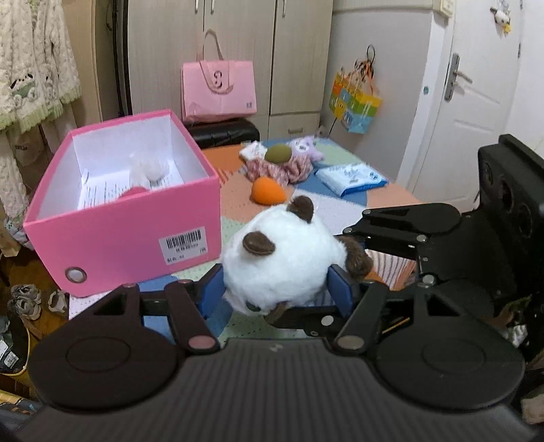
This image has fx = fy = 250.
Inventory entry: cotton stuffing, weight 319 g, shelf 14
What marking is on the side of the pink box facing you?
It has a white label with black printing on it.
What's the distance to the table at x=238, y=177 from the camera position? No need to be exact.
I'd say 45 cm.
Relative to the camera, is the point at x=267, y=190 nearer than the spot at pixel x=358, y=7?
yes
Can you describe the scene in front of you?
I see a covered table in a room, with a pink box on the left and a round white plush with brown ears just beyond my gripper. Several small items, including an orange one and a pale blue pack, lie farther back on the table. Behind it are pale cabinets with a pink bag hanging on them, and a white door stands to the right.
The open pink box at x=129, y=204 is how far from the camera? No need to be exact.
The camera is 19 cm from the open pink box at x=129, y=204.
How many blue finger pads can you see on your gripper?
There are two blue finger pads.
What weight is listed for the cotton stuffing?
319 g
